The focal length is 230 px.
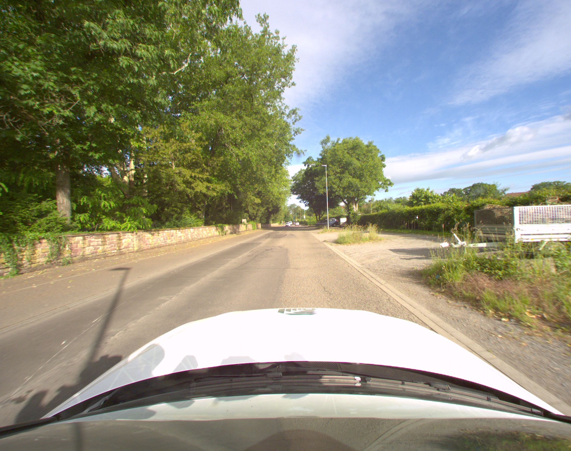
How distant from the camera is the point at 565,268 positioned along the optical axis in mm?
3661

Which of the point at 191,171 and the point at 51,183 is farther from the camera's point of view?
the point at 191,171

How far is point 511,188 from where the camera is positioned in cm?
1477

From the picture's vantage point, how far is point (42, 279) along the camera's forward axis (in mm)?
7129

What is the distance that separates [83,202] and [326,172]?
2576cm

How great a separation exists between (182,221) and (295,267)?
14.4 meters

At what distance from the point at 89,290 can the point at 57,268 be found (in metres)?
4.95

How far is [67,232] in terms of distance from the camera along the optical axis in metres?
9.63

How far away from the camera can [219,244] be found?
1611 cm

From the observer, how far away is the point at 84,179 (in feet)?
52.1

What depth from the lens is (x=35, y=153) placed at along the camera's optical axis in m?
9.63

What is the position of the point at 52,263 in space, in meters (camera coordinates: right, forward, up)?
(-8.54, 8.91, -1.38)

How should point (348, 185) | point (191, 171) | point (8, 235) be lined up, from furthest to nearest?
1. point (348, 185)
2. point (191, 171)
3. point (8, 235)

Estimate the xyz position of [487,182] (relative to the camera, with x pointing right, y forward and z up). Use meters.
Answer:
(14.39, 15.88, 3.03)

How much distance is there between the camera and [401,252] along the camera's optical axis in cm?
916

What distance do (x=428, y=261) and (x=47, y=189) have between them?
15.4 m

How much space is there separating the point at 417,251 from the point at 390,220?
1663 cm

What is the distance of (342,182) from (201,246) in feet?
68.9

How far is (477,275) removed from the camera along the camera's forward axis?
431cm

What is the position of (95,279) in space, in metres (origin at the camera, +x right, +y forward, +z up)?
(-5.29, 6.71, -1.47)

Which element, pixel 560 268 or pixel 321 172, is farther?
pixel 321 172

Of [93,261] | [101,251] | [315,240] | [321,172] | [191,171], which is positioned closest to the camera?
[93,261]
